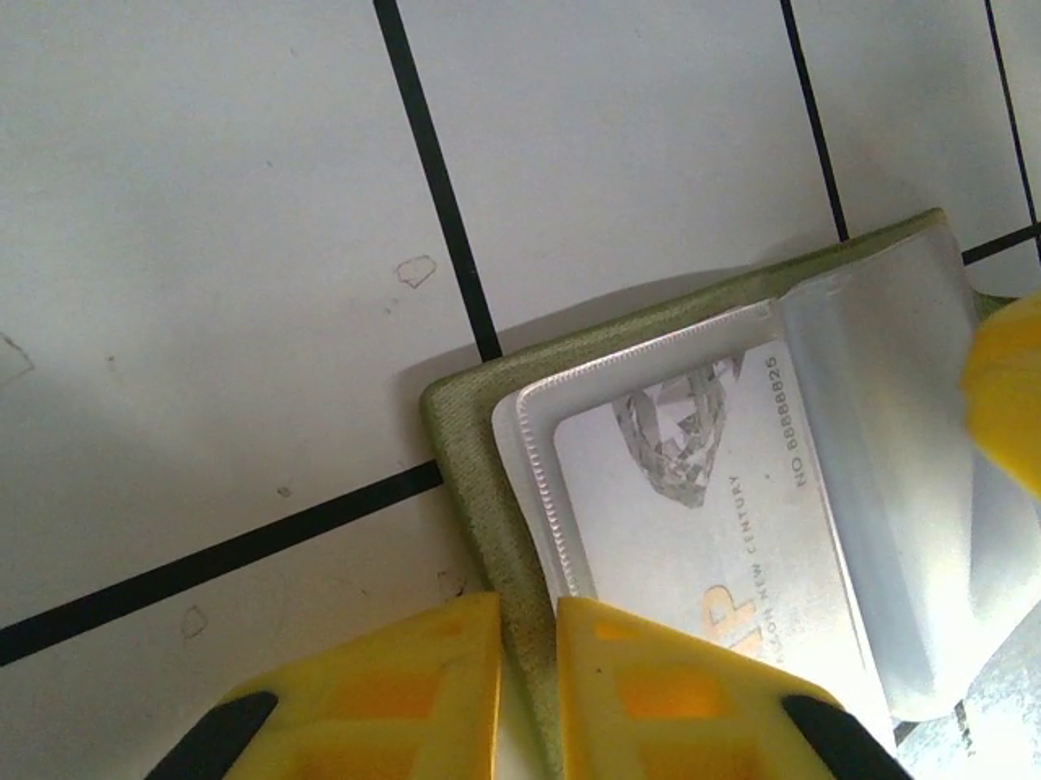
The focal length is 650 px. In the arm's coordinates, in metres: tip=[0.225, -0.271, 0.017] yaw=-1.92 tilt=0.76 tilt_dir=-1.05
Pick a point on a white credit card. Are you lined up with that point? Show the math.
White credit card: pixel (700, 520)
Where the gripper would land if it went straight down: (523, 626)
Offset right in the picture ≈ 0.032 m
Offset up in the picture ≈ 0.014 m
Picture right, in the arm's axes = (cos(yaw), sin(yaw)) = (cos(-1.92), sin(-1.92)) = (-0.342, -0.940)
Picture up, in the arm's axes = (-sin(yaw), cos(yaw)) = (0.940, -0.342)
Move = offset right · picture right + offset up · picture up = 0.032 · (-0.342, -0.940) + 0.014 · (0.940, -0.342) = (0.002, -0.035) m
Goal = tip + move = (0.225, -0.271) + (0.002, -0.035) = (0.227, -0.306) m
Length of the move = √(0.002² + (-0.035)²) = 0.035 m
Lined up (within 0.02 m)? 0.035 ≥ 0.02, so no
